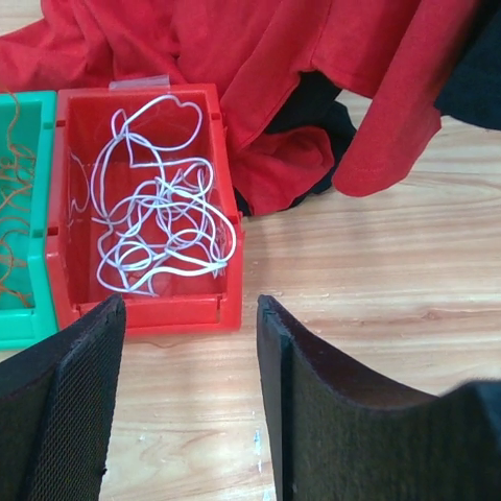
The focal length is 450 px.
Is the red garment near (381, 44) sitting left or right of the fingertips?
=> right
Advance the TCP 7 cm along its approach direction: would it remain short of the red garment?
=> yes
